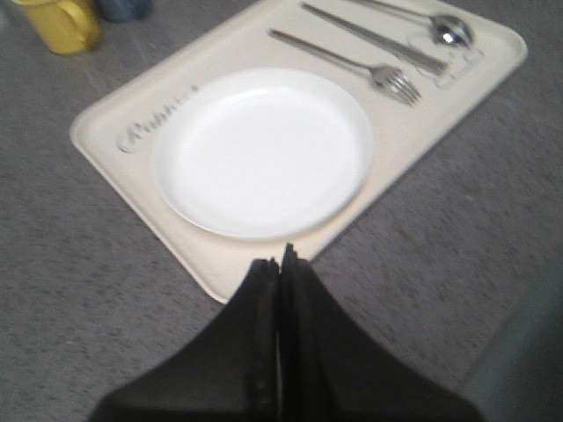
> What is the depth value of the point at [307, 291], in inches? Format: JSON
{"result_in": 3.8}
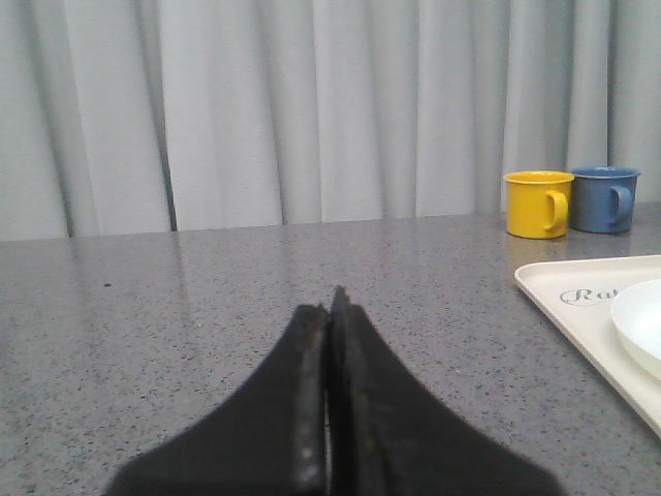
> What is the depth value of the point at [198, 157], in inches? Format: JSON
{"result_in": 27.8}
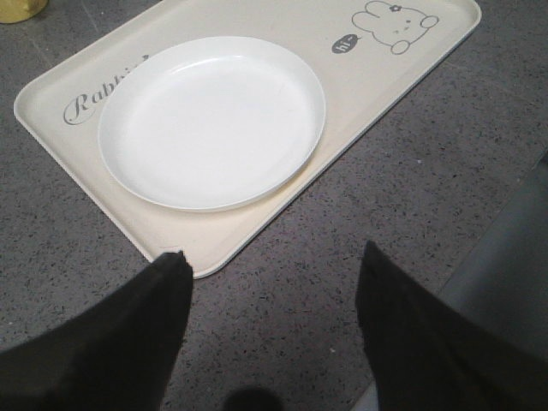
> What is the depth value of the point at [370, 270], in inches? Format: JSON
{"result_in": 4.4}
